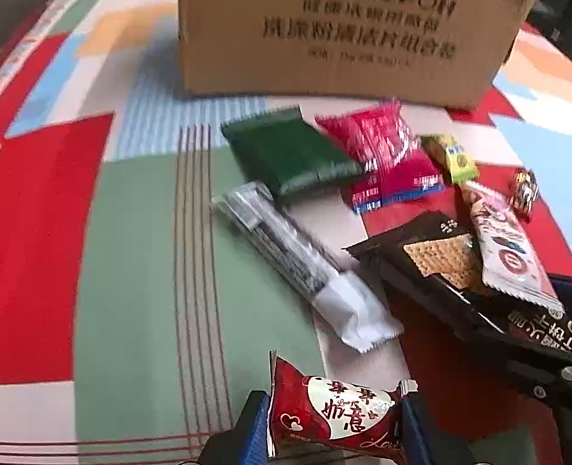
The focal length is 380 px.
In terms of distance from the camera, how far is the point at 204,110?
9.88 inches

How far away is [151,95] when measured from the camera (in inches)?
10.25

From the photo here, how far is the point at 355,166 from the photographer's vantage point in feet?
0.643

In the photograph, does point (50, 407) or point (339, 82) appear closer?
point (50, 407)

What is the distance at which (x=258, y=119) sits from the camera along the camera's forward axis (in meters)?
0.236

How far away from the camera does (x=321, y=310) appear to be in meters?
0.157

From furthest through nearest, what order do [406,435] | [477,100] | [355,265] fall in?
1. [477,100]
2. [355,265]
3. [406,435]

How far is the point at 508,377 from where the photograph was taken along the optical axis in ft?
0.361

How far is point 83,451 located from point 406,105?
302 millimetres

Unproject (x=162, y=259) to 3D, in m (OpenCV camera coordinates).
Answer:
(-0.060, 0.011, 0.178)

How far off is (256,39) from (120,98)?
0.113 meters

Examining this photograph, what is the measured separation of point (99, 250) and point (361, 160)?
0.472 feet

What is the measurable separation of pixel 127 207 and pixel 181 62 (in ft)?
0.344

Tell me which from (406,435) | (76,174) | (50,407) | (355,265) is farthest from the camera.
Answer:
(76,174)

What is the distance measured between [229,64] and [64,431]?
22.7 cm

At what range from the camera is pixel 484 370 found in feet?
0.504

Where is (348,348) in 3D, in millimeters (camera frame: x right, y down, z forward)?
(27, 50, 157)

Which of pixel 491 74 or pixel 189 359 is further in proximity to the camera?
pixel 491 74

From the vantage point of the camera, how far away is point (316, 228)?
0.196 metres

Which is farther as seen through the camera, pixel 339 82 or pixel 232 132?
pixel 339 82

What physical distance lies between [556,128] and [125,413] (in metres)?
0.431

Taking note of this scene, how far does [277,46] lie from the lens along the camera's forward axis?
0.228m

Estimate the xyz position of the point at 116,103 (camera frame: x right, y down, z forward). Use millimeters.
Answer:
(-128, -101, 255)
